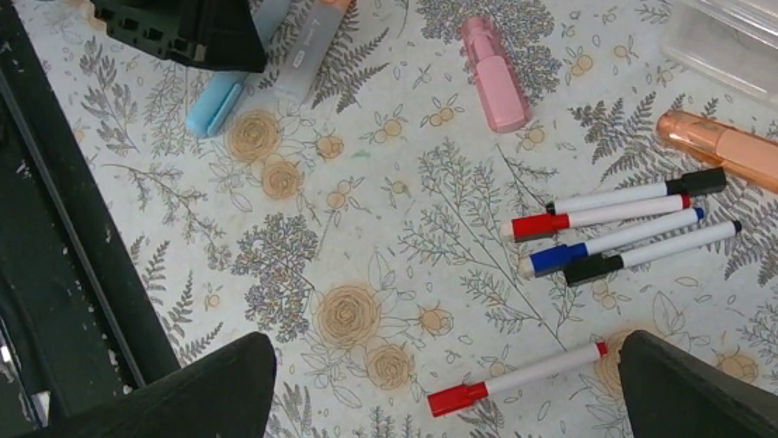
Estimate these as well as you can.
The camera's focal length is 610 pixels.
If this image is rotated 90 degrees counterclockwise, would the orange highlighter seen at x=764, y=162 end up above or below the gripper?
[A] below [B] above

[B] above

To tow the pink highlighter seen at x=503, y=101 farther from the orange highlighter seen at x=764, y=162, which way should the robot drag it, left or right?
[A] right [B] left

[B] left

